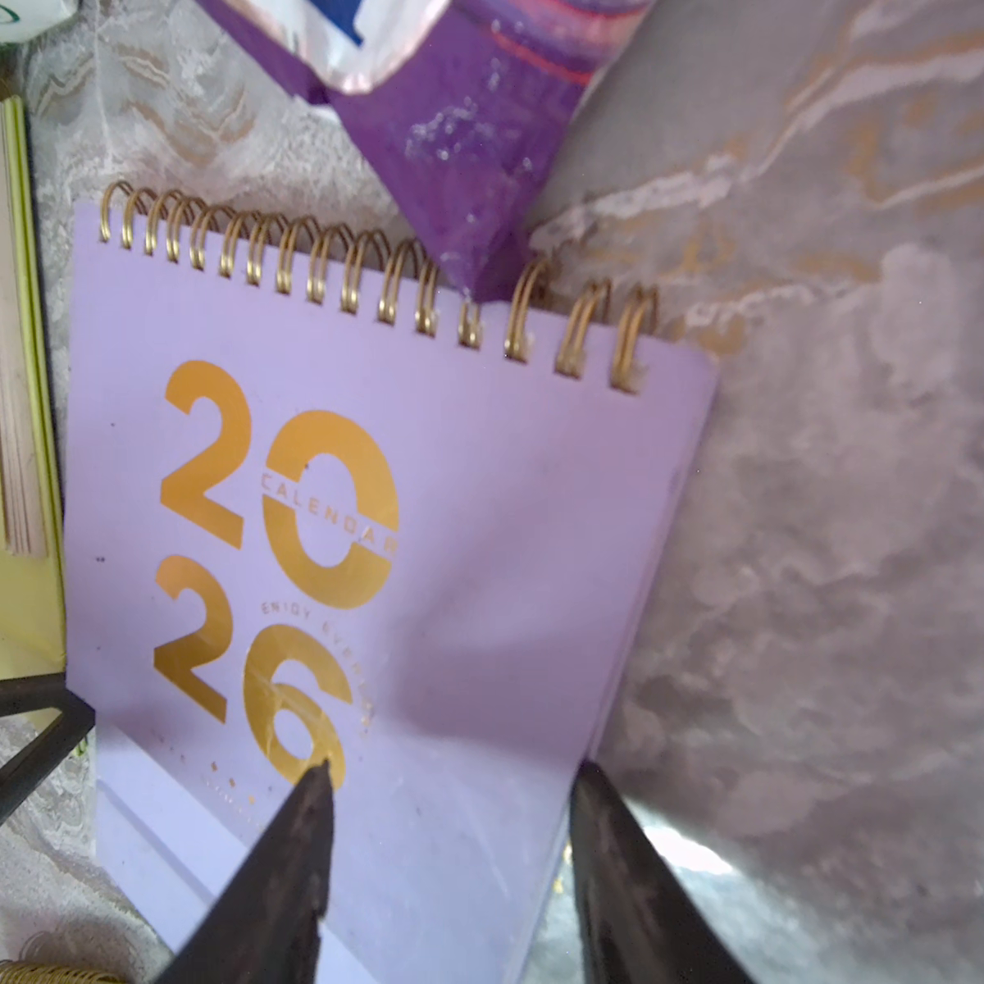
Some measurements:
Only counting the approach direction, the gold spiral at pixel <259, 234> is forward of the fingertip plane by 6 cm.
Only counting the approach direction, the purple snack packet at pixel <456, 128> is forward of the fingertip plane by 2 cm.
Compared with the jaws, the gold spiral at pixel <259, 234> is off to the left.
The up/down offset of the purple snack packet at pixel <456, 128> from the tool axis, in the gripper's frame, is 9 cm up.
